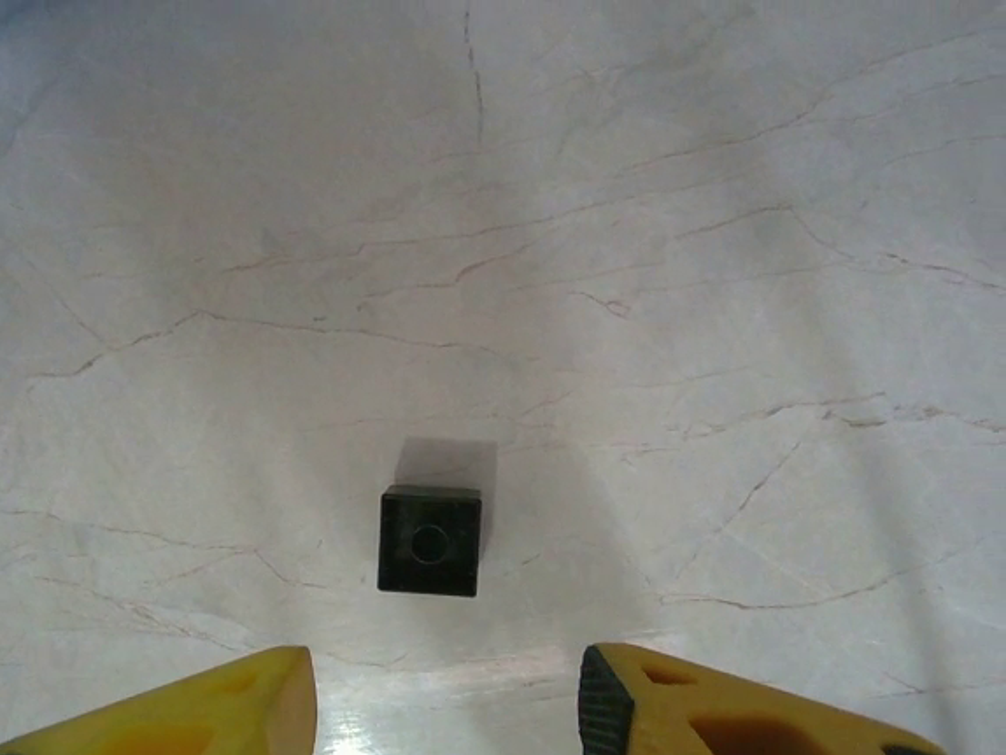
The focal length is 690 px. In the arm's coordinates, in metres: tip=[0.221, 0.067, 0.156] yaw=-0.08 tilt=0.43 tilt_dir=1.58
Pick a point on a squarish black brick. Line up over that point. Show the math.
Squarish black brick: pixel (430, 542)
Going straight down, the gripper lands at: (463, 522)
Error right in the picture ≈ -0.010 m
Error up in the picture ≈ -0.007 m
Picture right, in the arm's axes = (cos(yaw), sin(yaw)) = (cos(-0.08), sin(-0.08)) = (0.997, -0.080)
Picture up, in the arm's axes = (-sin(yaw), cos(yaw)) = (0.080, 0.997)
Move = error right × picture right + error up × picture up = -0.010 × (0.997, -0.080) + (-0.007) × (0.080, 0.997) = (-0.011, -0.006) m
Target = tip + move = (0.221, 0.067) + (-0.011, -0.006) = (0.210, 0.061) m
Length of the move = √((-0.011)² + (-0.006)²) = 0.013 m
Already lined up (within 0.02 m)? 0.013 < 0.02, so yes
